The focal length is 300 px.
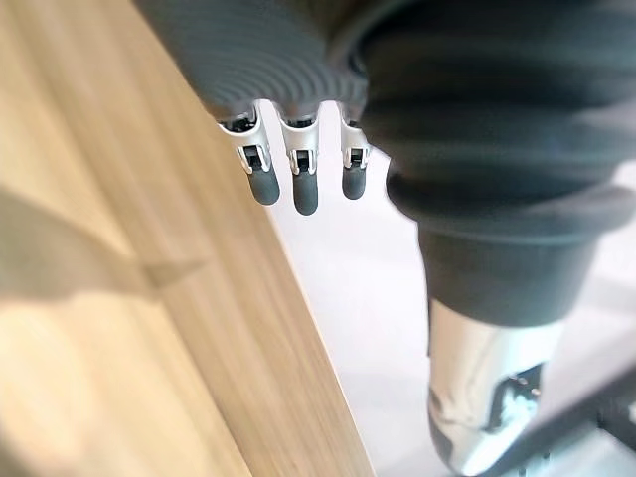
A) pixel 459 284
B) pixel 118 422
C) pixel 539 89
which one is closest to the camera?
pixel 539 89

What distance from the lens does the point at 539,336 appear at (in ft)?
0.201

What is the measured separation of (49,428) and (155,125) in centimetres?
9.9

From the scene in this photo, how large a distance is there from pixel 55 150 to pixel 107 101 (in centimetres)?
2.5

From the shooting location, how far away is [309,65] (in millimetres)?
60

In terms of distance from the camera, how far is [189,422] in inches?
4.94

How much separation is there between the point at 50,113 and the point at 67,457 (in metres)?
0.106

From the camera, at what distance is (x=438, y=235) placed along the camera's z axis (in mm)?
61

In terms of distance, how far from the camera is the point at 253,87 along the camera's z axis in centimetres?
6.9

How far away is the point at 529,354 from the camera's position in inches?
2.49

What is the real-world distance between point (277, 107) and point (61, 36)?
8.8 cm

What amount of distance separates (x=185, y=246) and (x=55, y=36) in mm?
82

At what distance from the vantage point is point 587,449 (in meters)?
0.305

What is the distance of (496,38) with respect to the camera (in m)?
0.040

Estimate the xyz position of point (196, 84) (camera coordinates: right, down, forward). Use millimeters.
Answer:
(-30, -38, 70)

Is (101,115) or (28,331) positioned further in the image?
(101,115)

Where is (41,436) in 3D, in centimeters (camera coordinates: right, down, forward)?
(-6.3, 4.2, 6.5)

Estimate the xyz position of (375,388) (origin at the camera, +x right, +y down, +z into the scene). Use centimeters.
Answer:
(3.4, 10.1, 21.3)

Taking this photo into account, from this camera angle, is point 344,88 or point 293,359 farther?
point 293,359

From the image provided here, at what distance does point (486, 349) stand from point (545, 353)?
0.039 ft

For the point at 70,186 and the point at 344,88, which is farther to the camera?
the point at 70,186

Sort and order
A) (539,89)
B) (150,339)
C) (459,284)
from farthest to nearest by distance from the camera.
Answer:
(150,339)
(459,284)
(539,89)

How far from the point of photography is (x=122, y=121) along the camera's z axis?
0.361 ft
